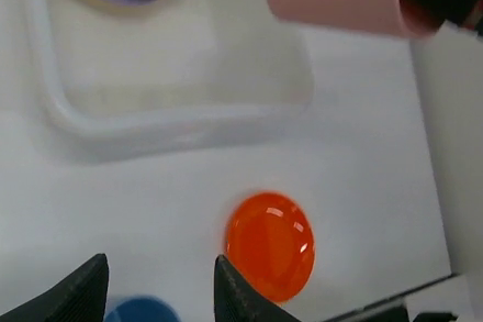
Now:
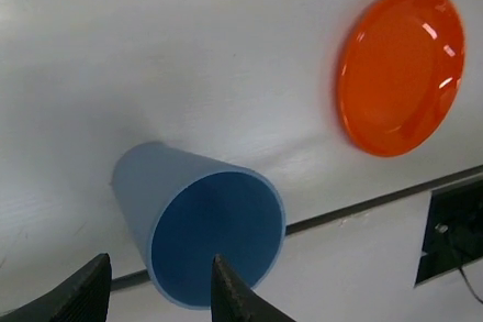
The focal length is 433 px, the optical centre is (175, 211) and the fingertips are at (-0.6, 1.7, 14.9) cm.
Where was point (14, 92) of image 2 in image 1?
[3, 265]
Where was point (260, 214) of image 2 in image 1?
out of view
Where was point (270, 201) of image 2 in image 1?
out of view
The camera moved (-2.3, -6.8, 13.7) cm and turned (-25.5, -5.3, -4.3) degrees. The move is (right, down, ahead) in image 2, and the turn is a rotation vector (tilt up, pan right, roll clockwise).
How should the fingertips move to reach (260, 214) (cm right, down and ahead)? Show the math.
In image 1: out of view, so can't triangulate
Depth ≈ 26.9 cm
Right of the camera = (x - centre x) × depth / focal length = (260 - 175) × 26.9 / 433 = 5.3 cm
Down from the camera = (y - centre y) × depth / focal length = (214 - 211) × 26.9 / 433 = 0.2 cm
Offset = (right, down, depth) - fingertips = (5.3, 0.2, 26.9) - (-0.6, 1.7, 14.9) = (5.9, -1.5, 12.0) cm
Between the fingers? no
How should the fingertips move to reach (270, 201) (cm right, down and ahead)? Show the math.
In image 1: out of view, so can't triangulate
Depth ≈ 25.6 cm
Right of the camera = (x - centre x) × depth / focal length = (270 - 175) × 25.6 / 433 = 5.6 cm
Down from the camera = (y - centre y) × depth / focal length = (201 - 211) × 25.6 / 433 = -0.6 cm
Offset = (right, down, depth) - fingertips = (5.6, -0.6, 25.6) - (-0.6, 1.7, 14.9) = (6.2, -2.3, 10.7) cm
Between the fingers? no
